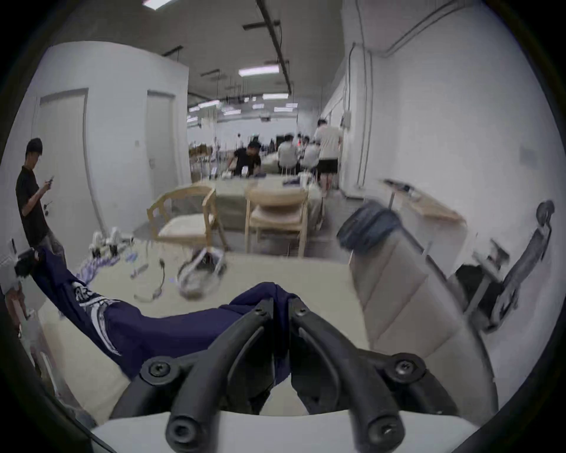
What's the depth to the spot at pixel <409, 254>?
About 1.1 feet.
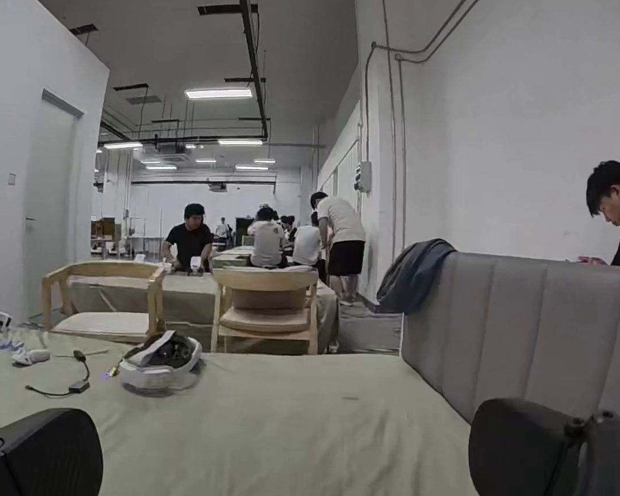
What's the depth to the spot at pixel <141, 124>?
About 24.5 feet.
